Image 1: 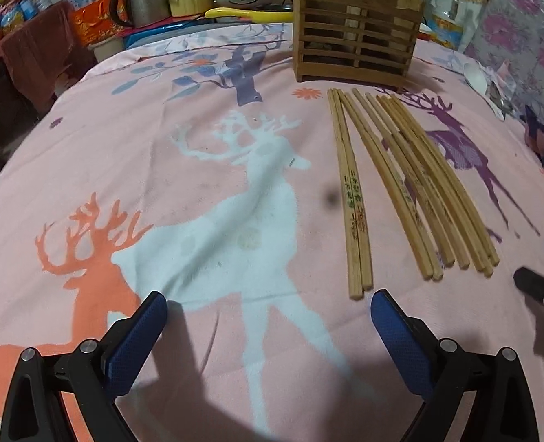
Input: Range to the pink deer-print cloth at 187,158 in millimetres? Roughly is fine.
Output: Approximately 172 mm.
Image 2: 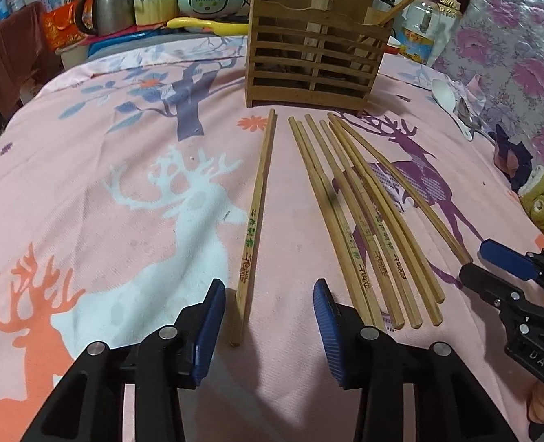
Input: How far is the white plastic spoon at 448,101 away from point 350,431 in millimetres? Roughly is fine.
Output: Close to 557 mm.
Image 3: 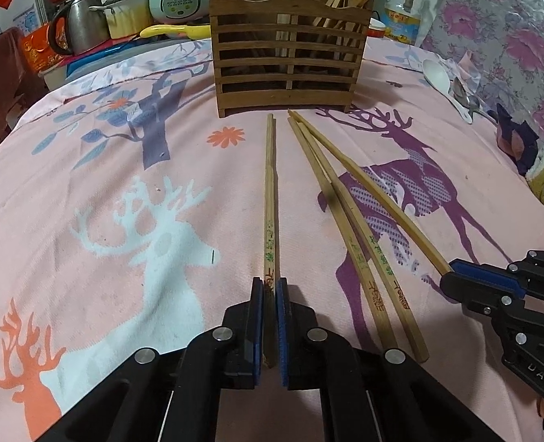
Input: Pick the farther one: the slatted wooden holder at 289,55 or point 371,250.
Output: The farther one is the slatted wooden holder at 289,55.
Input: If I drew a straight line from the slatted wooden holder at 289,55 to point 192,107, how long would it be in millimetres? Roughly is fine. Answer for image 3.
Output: I'd say 110 mm.
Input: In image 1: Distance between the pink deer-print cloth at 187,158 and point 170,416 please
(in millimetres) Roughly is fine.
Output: approx 163 mm
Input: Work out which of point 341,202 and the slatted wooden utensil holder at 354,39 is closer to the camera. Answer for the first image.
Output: It's point 341,202.
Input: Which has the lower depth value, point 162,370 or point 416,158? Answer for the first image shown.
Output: Point 162,370 is closer to the camera.
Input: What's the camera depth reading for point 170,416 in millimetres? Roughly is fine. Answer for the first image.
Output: It's 81 mm away.
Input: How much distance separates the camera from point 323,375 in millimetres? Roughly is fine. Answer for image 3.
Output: Close to 64 mm.
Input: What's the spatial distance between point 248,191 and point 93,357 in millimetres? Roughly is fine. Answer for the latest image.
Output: My estimate is 141 mm.
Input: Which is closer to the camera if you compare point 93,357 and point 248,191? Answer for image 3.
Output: I'd say point 93,357.
